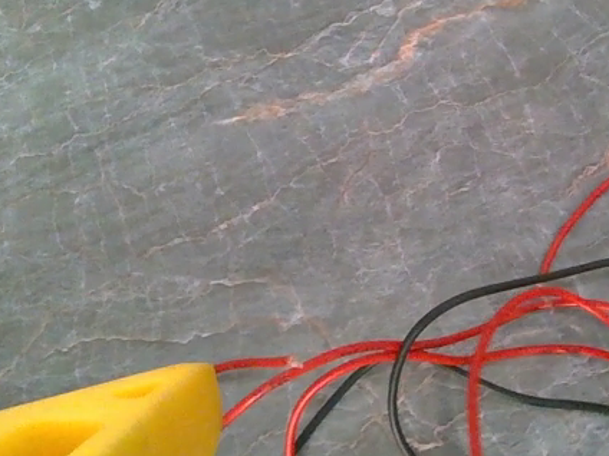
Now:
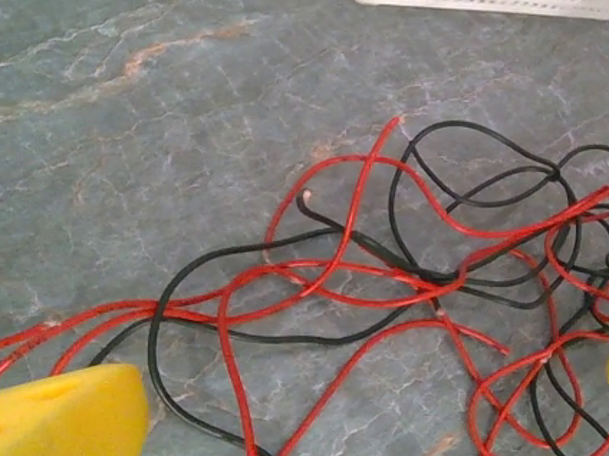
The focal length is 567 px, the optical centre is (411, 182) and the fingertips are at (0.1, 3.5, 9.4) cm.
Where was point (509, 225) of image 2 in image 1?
out of view
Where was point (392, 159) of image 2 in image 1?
out of view
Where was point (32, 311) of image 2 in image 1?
[294, 319]
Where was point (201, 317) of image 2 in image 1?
[453, 360]
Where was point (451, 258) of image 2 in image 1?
out of view
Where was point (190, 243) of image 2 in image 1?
[453, 260]
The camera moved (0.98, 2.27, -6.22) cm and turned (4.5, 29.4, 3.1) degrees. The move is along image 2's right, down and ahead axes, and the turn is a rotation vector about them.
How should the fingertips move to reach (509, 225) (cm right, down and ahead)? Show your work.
Same point in image 1: out of view, so can't triangulate
Depth by eye ~ 35.6 cm
Right of the camera = (x - centre x) * depth / focal length = (509 - 411) * 35.6 / 567 = 6.2 cm
Down from the camera = (y - centre y) * depth / focal length = (225 - 182) * 35.6 / 567 = 2.7 cm
From the fingertips = (right, down, depth) - fingertips = (6.2, 2.7, 35.6) - (0.1, 3.5, 9.4) = (6.1, -0.8, 26.2) cm
Is that point where the fingertips would close? no
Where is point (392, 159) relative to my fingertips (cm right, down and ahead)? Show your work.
Same point in image 1: out of view, so can't triangulate
Depth by eye ~ 33.9 cm
Right of the camera = (x - centre x) * depth / focal length = (392 - 411) * 33.9 / 567 = -1.1 cm
Down from the camera = (y - centre y) * depth / focal length = (159 - 182) * 33.9 / 567 = -1.4 cm
From the fingertips = (right, down, depth) - fingertips = (-1.1, -1.4, 33.9) - (0.1, 3.5, 9.4) = (-1.2, -4.9, 24.5) cm
Is that point where the fingertips would close? no
